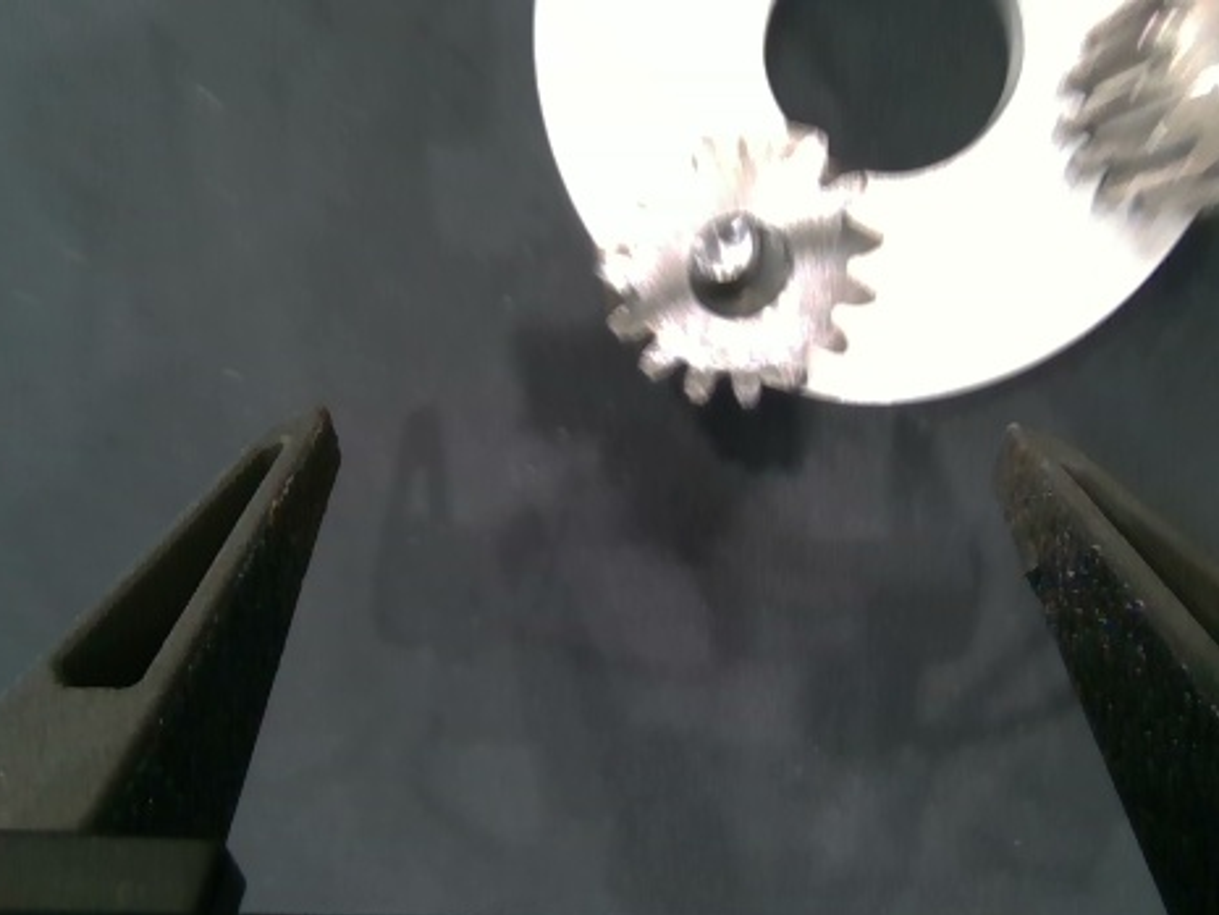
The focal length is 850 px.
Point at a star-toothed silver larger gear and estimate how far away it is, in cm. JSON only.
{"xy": [727, 276], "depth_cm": 12.9}
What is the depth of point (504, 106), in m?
0.172
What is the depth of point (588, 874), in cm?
20.2
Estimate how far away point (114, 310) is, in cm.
18.0
